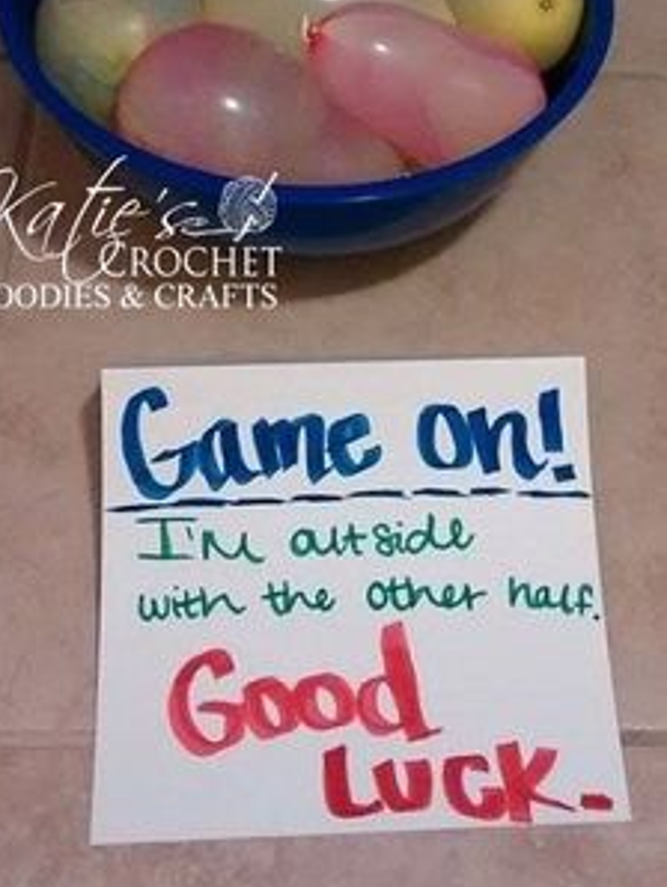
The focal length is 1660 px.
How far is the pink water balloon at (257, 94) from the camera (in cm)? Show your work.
Edges: (119, 88), (401, 169)
Physical span: about 9.3 cm
Span in pixels = sqrt((401 - 119)^2 + (169 - 88)^2) = 293 px
Depth = focal length * physical span / span in pixels = 1660 * 9.3 / 293 = 52.7 cm
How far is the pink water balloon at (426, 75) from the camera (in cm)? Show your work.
Edges: (307, 27), (521, 130)
Physical span: about 7.6 cm
Span in pixels = sqrt((521 - 307)^2 + (130 - 27)^2) = 237 px
Depth = focal length * physical span / span in pixels = 1660 * 7.6 / 237 = 53.2 cm
